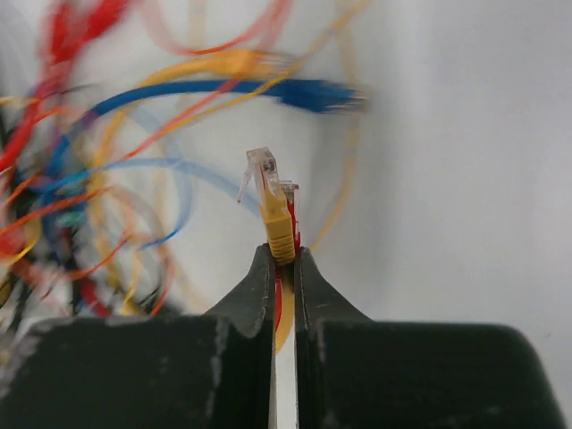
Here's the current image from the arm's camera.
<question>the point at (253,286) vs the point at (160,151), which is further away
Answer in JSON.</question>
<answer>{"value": "point at (160,151)"}</answer>
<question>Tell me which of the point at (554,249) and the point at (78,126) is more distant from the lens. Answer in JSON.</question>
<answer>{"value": "point at (78,126)"}</answer>
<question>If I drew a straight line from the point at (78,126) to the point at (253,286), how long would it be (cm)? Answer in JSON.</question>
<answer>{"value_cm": 19}</answer>
